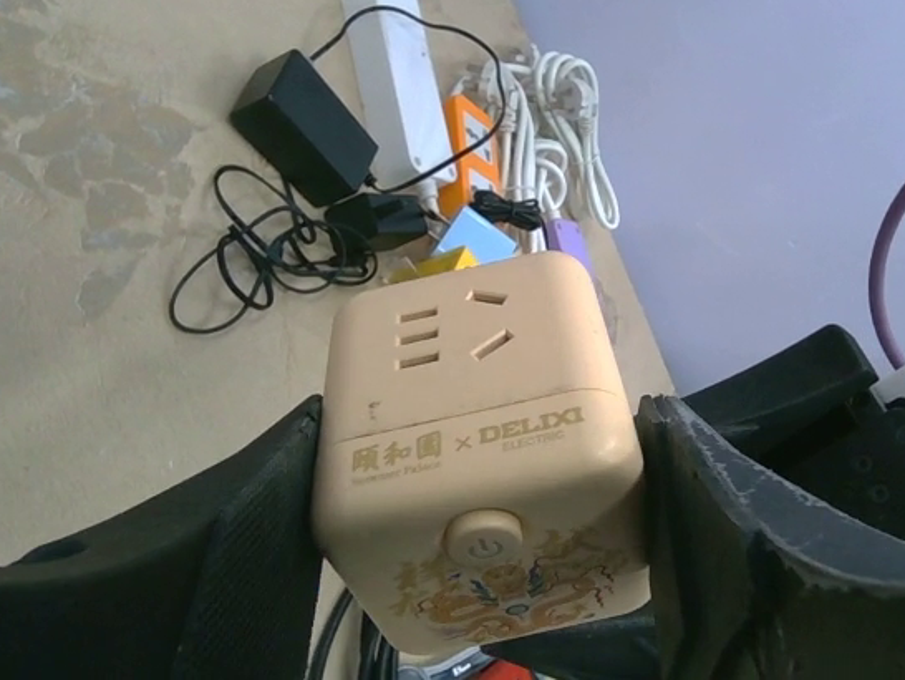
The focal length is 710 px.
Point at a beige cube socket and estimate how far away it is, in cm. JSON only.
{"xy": [481, 460], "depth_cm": 11.1}
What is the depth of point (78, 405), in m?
0.264
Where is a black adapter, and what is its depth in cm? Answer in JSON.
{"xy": [290, 116], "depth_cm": 36.1}
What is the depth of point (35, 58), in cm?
28.9
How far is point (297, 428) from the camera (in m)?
0.125
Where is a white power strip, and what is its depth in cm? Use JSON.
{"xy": [398, 83], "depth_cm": 46.0}
